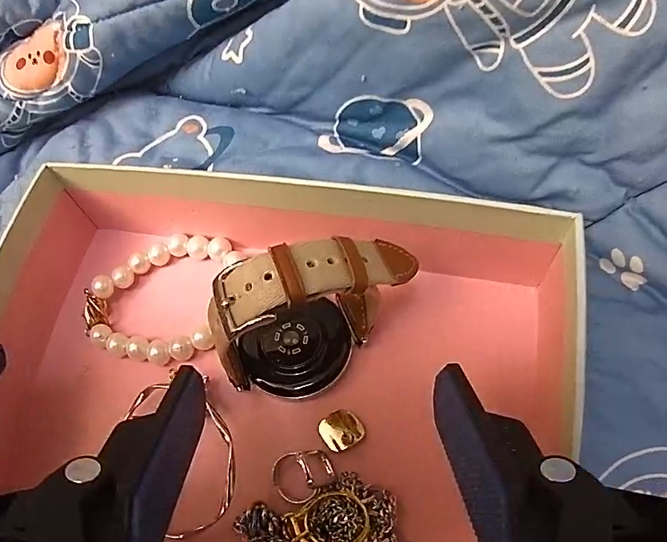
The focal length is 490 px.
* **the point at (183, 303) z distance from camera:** 18.9 centimetres
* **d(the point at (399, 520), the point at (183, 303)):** 11.5 centimetres
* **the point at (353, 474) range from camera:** 15.3 centimetres
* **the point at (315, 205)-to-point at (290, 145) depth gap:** 5.8 centimetres
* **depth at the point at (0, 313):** 15.7 centimetres
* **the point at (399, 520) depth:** 14.5 centimetres
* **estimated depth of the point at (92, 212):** 19.8 centimetres
